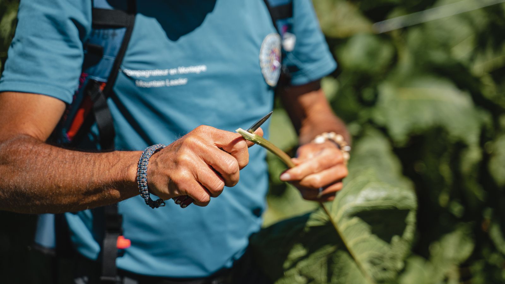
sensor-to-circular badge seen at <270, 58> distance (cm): 66.9
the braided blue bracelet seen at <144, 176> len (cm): 6.3
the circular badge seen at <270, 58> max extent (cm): 8.1
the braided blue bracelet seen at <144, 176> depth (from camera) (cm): 44.2
